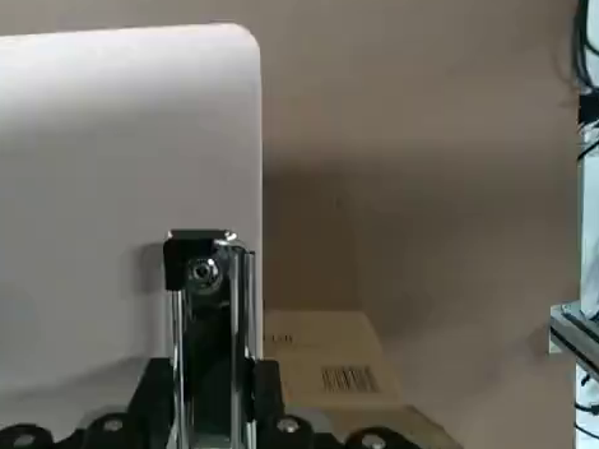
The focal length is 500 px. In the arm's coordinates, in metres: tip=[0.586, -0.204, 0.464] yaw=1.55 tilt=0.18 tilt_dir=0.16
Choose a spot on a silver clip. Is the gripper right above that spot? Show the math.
Silver clip: pixel (204, 334)
Where the gripper would land: (215, 385)
Offset right in the picture ≈ -0.002 m
Offset up in the picture ≈ 0.021 m
Picture right, in the arm's axes = (cos(yaw), sin(yaw)) = (cos(1.55), sin(1.55)) = (0.021, 1.000)
Picture up, in the arm's axes = (-sin(yaw), cos(yaw)) = (-1.000, 0.021)
Move = offset right × picture right + offset up × picture up = -0.002 × (0.021, 1.000) + 0.021 × (-1.000, 0.021) = (-0.021, -0.002) m
Target = tip + move = (0.586, -0.204) + (-0.021, -0.002) = (0.565, -0.206) m
Distance to move = √((-0.021)² + (-0.002)²) = 0.021 m
Lined up (within 0.02 m)? 0.021 ≥ 0.02, so no
